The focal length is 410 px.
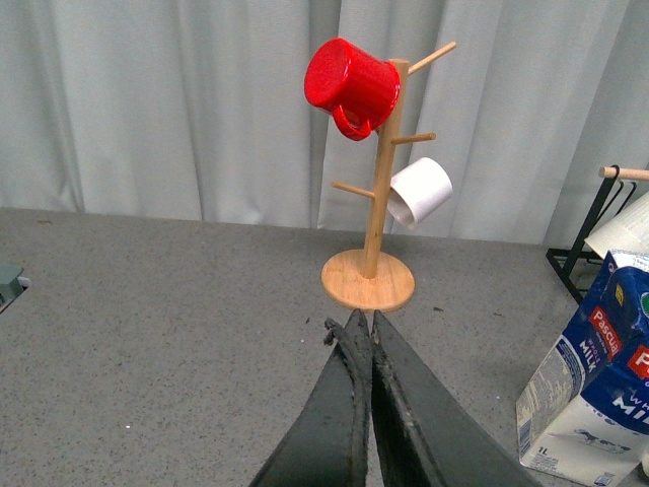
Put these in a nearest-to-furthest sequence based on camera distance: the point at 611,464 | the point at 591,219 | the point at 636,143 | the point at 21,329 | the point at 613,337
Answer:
the point at 613,337 → the point at 611,464 → the point at 21,329 → the point at 591,219 → the point at 636,143

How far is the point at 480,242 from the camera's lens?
69.0 centimetres

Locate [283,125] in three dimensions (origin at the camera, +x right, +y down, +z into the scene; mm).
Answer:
(-59, -184, 598)

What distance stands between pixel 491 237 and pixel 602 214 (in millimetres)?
171

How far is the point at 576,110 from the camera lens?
1.872 ft

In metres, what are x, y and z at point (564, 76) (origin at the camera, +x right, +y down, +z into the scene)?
(0.326, -0.235, 0.544)

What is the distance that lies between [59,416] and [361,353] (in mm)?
416

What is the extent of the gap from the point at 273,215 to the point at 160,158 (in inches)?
7.81

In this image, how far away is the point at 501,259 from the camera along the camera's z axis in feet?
2.146

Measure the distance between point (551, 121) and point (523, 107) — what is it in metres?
0.047

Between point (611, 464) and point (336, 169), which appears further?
point (336, 169)

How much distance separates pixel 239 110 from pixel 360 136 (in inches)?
10.72

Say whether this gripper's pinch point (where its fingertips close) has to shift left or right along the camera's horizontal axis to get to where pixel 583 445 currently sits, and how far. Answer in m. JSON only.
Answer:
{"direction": "right", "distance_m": 0.201}

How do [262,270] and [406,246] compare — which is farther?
[406,246]

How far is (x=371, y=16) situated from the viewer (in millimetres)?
517

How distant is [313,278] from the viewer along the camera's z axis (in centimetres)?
57.8

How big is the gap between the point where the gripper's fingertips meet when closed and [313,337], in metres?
0.392

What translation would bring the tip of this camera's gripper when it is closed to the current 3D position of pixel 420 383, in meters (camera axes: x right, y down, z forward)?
(0.007, 0.006, -0.029)

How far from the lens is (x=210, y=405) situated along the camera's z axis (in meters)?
0.398

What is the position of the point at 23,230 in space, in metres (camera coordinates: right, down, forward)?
(-0.475, -0.030, 0.636)

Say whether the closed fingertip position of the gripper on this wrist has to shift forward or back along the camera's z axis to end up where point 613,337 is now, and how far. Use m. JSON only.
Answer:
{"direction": "forward", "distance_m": 0.192}

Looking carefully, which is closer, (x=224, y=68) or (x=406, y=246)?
(x=224, y=68)

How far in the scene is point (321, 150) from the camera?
63.1 cm

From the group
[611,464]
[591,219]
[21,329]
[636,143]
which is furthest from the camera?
[636,143]

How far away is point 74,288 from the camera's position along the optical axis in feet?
1.740

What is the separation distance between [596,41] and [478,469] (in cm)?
64.8

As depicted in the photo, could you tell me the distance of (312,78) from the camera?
1.294ft
